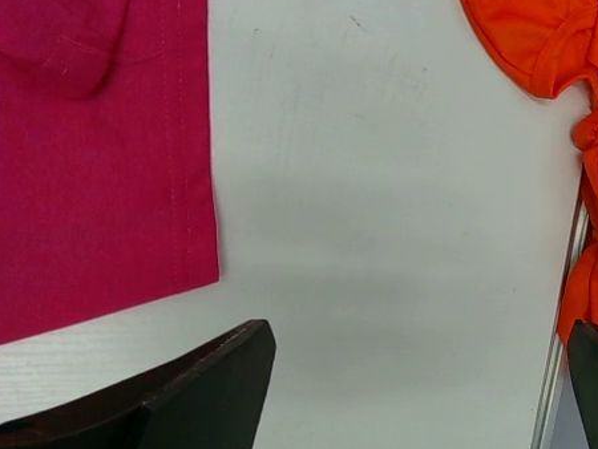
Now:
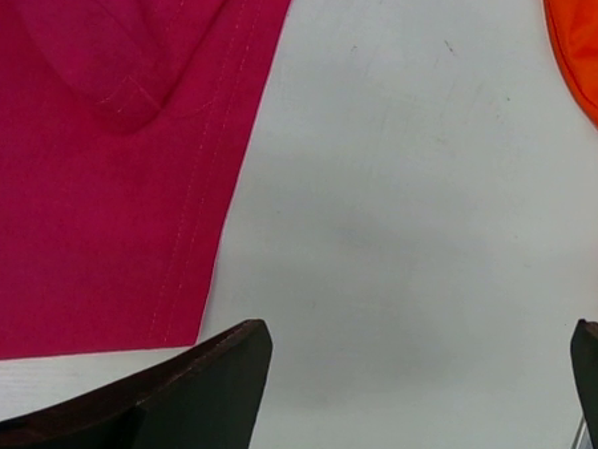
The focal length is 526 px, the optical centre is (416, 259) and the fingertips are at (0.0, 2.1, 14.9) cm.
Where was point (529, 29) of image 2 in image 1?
out of view
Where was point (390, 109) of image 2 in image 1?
[301, 88]
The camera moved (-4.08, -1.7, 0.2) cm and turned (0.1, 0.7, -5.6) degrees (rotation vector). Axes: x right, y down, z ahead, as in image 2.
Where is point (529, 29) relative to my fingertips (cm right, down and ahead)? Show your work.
Match in image 1: out of view, so can't triangulate
Depth ≈ 29.9 cm
Right of the camera = (x − centre x) × depth / focal length = (529 − 416) × 29.9 / 526 = 6.4 cm
Down from the camera = (y − centre y) × depth / focal length = (29 − 259) × 29.9 / 526 = -13.1 cm
Offset = (right, down, depth) − fingertips = (6.4, -13.1, 29.9) − (0.0, 2.1, 14.9) = (6.4, -15.2, 15.0) cm
Would the fingertips close on that exact spot? no
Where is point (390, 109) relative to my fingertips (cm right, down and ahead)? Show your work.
Match in image 1: (301, 88)
Lens distortion: small
Without the rotation = (301, 88) rotated by (-0.1, -0.7, 5.6) degrees = (312, 78)
Parallax in x = 312 − 390 = -78 px
Pixels from centre = 312 − 416 = -104 px
Depth = (focal length × move right − pixels from centre × move ahead) / parallax = (526 × (-4.08) − (-104) × 0.2) / (-78) = (-2146.08 − (-20.8)) / (-78) = -2125.28 / (-78) = 27.2 cm
Right of the camera = (x − centre x) × depth / focal length = (390 − 416) × 27.2 / 526 = -1.3 cm
Down from the camera = (y − centre y) × depth / focal length = (109 − 259) × 27.2 / 526 = -7.8 cm
Offset = (right, down, depth) − fingertips = (-1.3, -7.8, 27.2) − (0.0, 2.1, 14.9) = (-1.3, -9.9, 12.3) cm
Would the fingertips close on that exact spot? no
